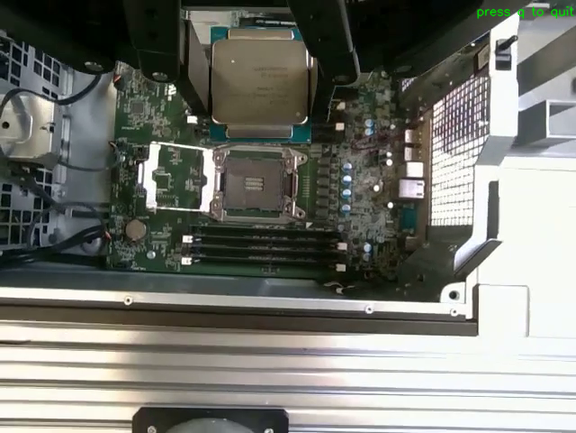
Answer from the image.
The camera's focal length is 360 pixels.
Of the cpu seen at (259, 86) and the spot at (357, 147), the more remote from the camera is the spot at (357, 147).
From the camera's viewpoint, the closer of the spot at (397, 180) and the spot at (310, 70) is the spot at (310, 70).
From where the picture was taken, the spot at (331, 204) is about 14 in away.
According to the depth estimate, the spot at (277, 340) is 15 in from the camera.
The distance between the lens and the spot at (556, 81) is 15 in.
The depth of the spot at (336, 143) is 14 in.
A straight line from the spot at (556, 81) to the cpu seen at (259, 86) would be 15 in long.
